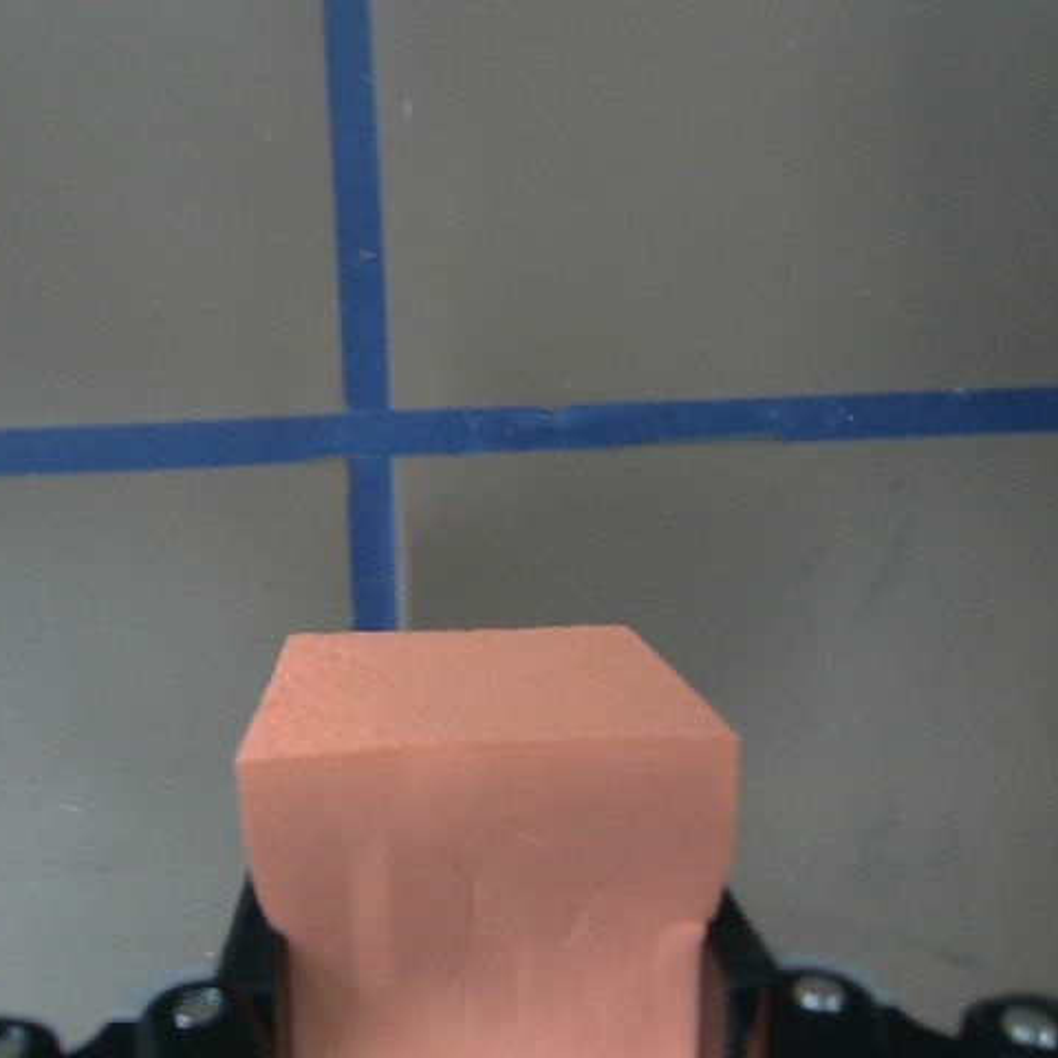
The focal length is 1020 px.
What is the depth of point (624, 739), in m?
0.126
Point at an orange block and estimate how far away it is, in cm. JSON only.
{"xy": [490, 814], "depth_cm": 12.6}
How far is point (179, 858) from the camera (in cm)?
22.7
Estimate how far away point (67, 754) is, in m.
0.224
